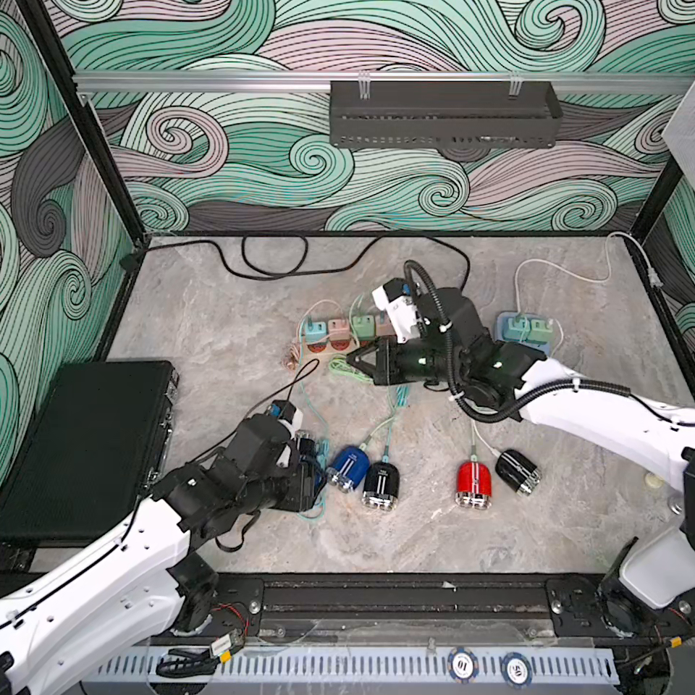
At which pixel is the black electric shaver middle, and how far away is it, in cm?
(382, 486), 83.5 cm
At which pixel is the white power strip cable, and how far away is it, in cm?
(656, 280), 118.8 cm
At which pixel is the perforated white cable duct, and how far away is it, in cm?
(418, 664), 71.3 cm
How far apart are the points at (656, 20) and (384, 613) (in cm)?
104.6
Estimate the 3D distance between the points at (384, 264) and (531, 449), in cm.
49.5
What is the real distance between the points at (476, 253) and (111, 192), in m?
0.819
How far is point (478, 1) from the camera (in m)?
0.879
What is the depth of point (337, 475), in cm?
84.8
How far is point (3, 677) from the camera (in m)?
0.406
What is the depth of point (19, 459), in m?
0.841
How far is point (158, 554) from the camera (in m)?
0.529
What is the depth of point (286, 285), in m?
1.142
